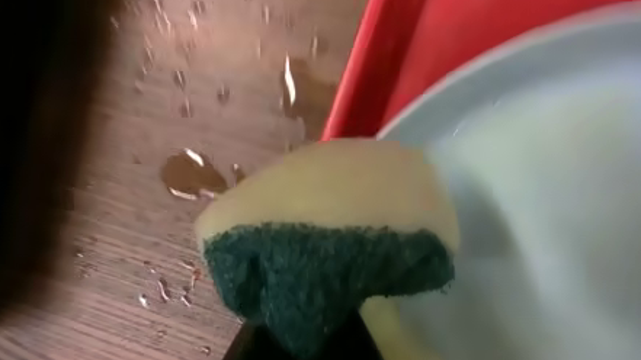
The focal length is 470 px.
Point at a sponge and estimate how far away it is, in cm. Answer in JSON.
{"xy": [330, 232], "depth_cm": 7.2}
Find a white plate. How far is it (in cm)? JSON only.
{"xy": [592, 134], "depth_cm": 12.1}
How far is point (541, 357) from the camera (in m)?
0.13
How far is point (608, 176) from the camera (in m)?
0.12
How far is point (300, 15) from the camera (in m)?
0.15
